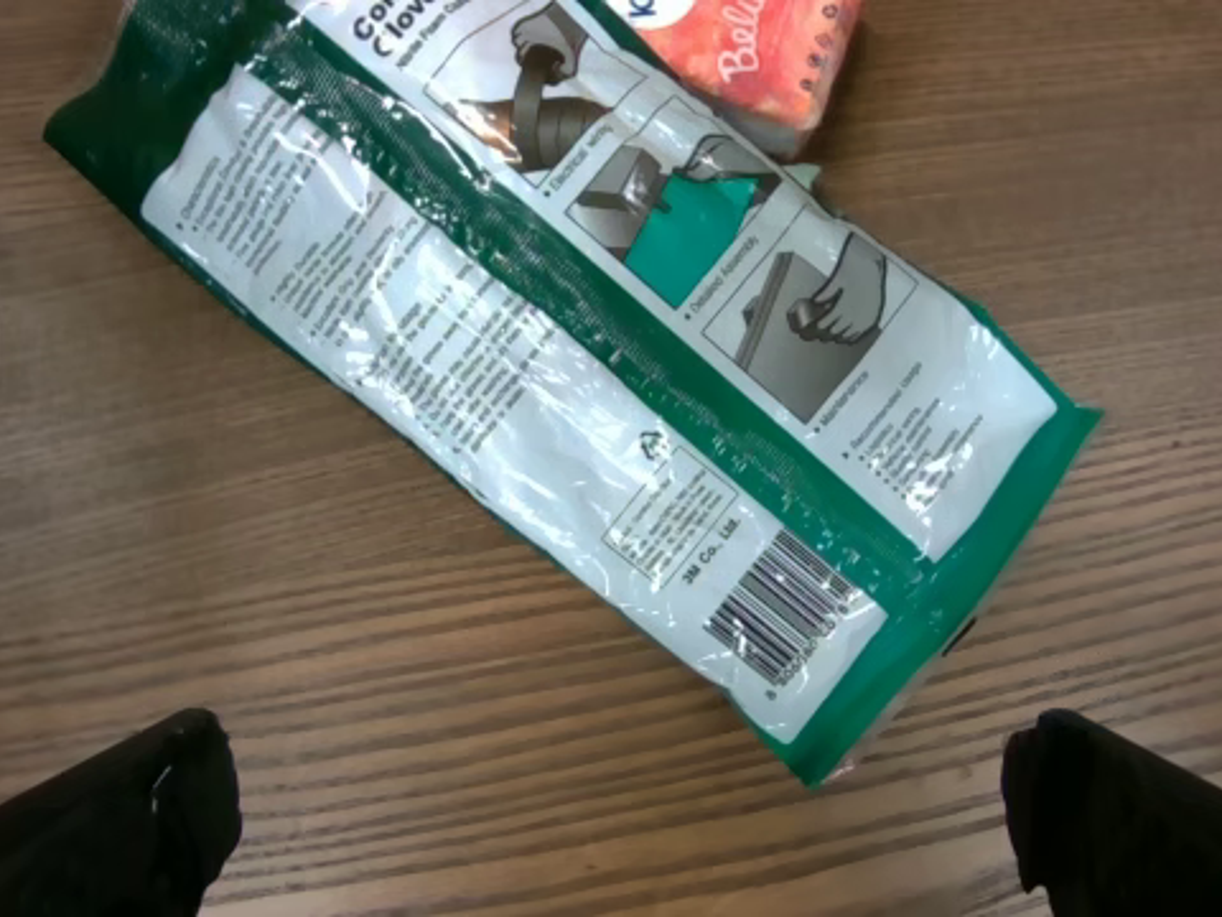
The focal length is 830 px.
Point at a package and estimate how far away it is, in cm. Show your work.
Location: (759, 429)
Opposite edges: (432, 457), (711, 119)
Apparent size = sqrt((711 - 432)^2 + (457 - 119)^2) = 438 px
Actual size ≈ 11.9 cm
Distance from the camera = focal length * actual size / apparent size = 830 * 11.9 / 438 = 22.6 cm
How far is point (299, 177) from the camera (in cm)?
21.7
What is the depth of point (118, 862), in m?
0.076
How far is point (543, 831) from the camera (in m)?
0.251
